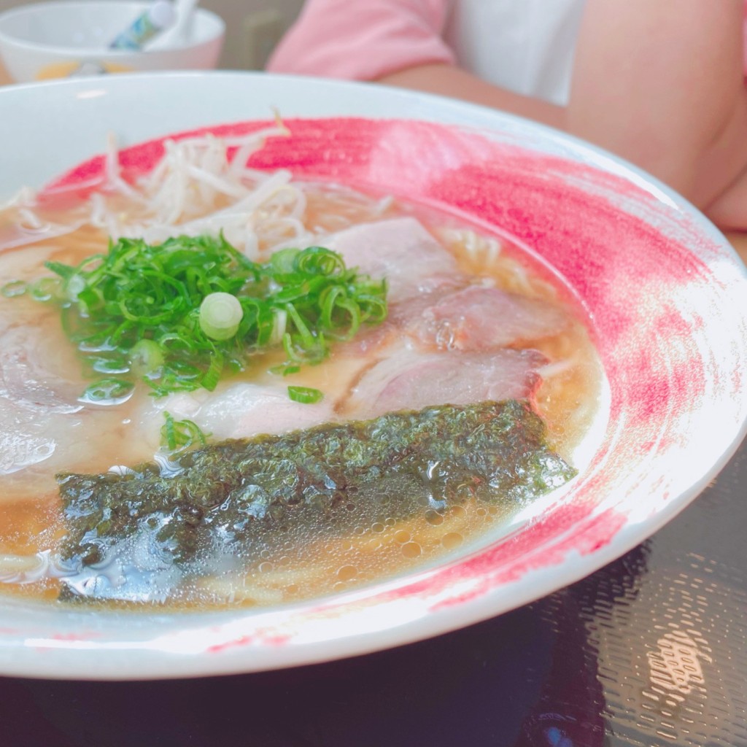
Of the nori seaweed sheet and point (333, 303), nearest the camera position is the nori seaweed sheet.
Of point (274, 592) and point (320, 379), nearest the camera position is point (274, 592).
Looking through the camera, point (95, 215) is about 12.3 in away.
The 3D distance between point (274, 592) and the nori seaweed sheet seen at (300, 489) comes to 0.9 in.
